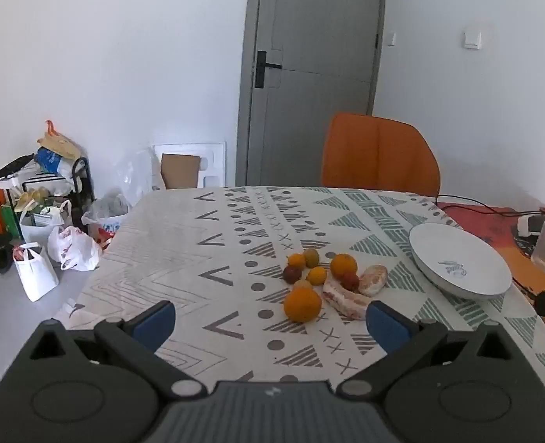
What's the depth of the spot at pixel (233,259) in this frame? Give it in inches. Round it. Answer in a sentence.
Relative to the camera, the spot at pixel (233,259) sits at a depth of 16 inches.
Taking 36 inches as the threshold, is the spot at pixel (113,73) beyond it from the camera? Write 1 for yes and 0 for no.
1
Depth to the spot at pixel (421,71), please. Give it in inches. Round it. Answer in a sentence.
Seen from the camera, the spot at pixel (421,71) lies at a depth of 49 inches.
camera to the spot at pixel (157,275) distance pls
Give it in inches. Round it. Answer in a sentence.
The spot at pixel (157,275) appears at a camera distance of 14 inches.
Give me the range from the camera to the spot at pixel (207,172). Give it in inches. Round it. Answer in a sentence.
The picture puts the spot at pixel (207,172) at a depth of 71 inches.
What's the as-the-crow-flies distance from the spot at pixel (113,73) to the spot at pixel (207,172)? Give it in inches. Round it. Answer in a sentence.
A straight line from the spot at pixel (113,73) to the spot at pixel (207,172) would be 36 inches long.
